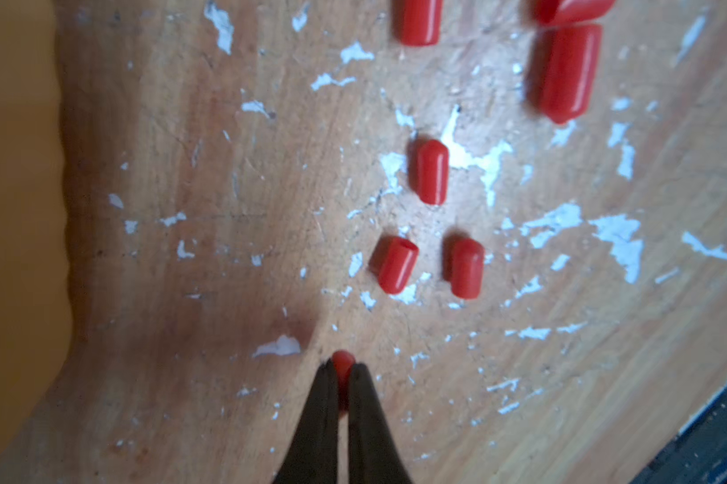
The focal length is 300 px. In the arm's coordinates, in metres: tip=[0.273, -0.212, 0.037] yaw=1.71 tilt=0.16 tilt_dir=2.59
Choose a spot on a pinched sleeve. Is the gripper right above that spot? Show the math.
Pinched sleeve: at (342, 360)
Going straight down, the gripper lands at: (337, 369)
Offset right in the picture ~ 0.001 m
Offset up in the picture ~ 0.002 m
Picture right, in the arm's axes = (cos(yaw), sin(yaw)) = (cos(1.71), sin(1.71)) = (-0.139, 0.990)
Picture up, in the arm's axes = (-sin(yaw), cos(yaw)) = (-0.990, -0.139)
Move = offset right * picture right + offset up * picture up = 0.001 * (-0.139, 0.990) + 0.002 * (-0.990, -0.139) = (-0.002, 0.001) m
New position = tip + move = (0.273, -0.212) + (-0.002, 0.001) = (0.271, -0.211) m
Length of the move = sqrt((-0.002)**2 + 0.001**2) = 0.002 m
Lined up (within 0.02 m)? 0.002 < 0.02, so yes
